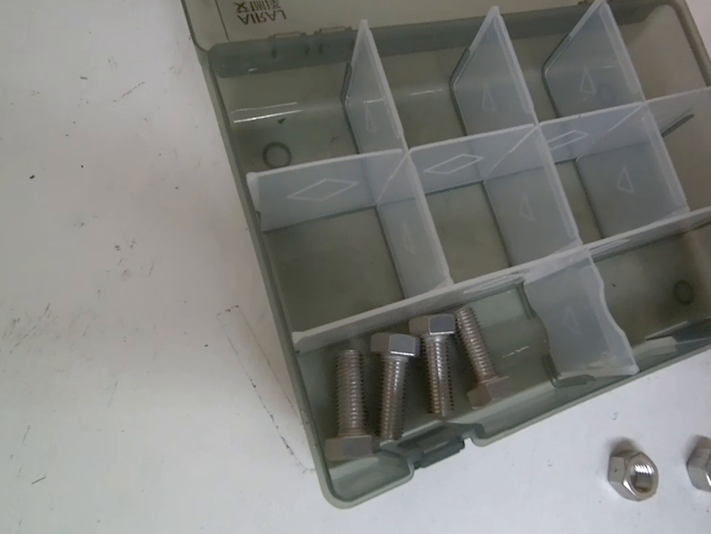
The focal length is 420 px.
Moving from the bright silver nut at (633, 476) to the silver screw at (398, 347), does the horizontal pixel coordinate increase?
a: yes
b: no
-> b
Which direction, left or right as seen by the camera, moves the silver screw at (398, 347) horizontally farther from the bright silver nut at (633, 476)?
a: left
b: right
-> a
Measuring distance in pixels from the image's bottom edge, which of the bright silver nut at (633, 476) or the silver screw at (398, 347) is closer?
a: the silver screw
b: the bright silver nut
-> b
